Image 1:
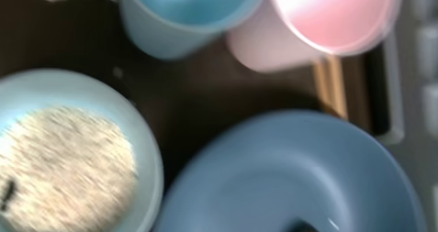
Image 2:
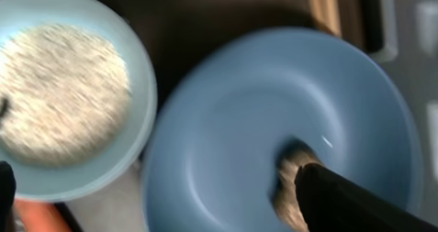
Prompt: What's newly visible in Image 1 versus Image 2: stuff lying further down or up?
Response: up

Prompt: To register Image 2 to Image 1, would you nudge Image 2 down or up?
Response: down

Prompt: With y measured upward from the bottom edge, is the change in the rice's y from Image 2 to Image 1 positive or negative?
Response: negative

